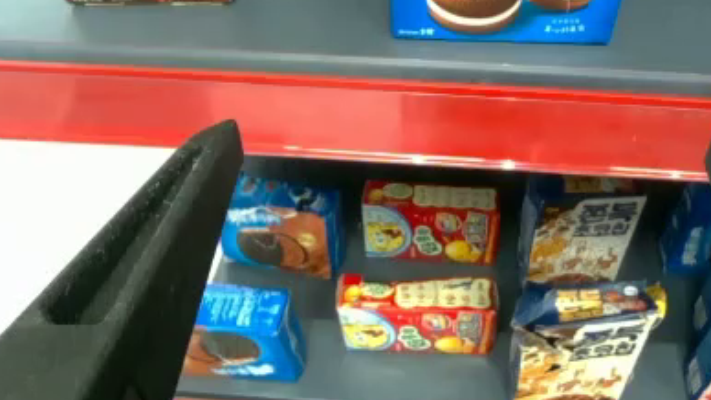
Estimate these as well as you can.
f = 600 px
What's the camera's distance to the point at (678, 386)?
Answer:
The depth is 533mm.
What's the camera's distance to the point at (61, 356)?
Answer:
The depth is 78mm.
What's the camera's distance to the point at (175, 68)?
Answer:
The depth is 280mm.
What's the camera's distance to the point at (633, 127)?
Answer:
The depth is 254mm.
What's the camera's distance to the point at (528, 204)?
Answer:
The depth is 544mm.
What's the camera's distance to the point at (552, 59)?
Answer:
The depth is 262mm.
